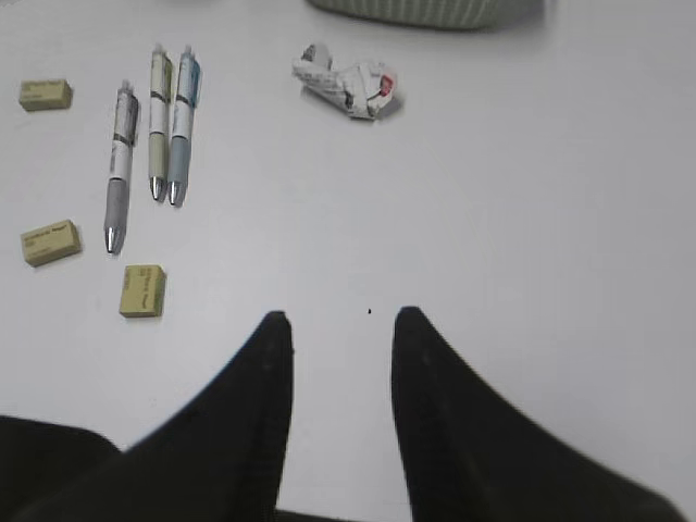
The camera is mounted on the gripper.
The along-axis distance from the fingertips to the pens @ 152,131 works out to 27.7 cm.
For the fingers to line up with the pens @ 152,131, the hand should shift 12.9 cm to the left.
